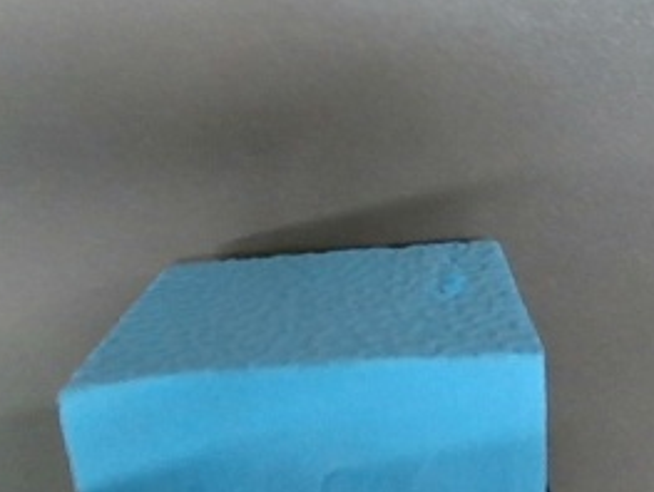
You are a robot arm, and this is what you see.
Estimate the camera's range to pixel [274, 237]. Answer in centimeters.
Answer:
18.3
Does pixel [83, 433] lie farther from the camera than pixel [31, 413]?
Answer:
no
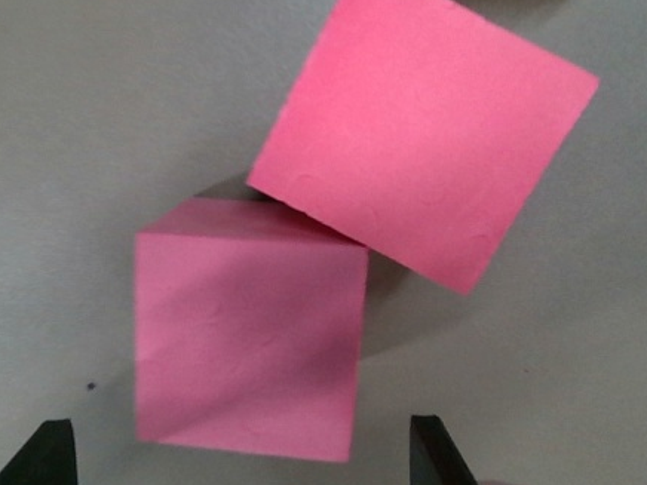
Estimate the camera's range to pixel [181, 107]. Answer in centimeters.
Answer:
19.5
Does pixel [27, 377] lie farther from the camera than pixel [147, 261]?
Answer:
yes
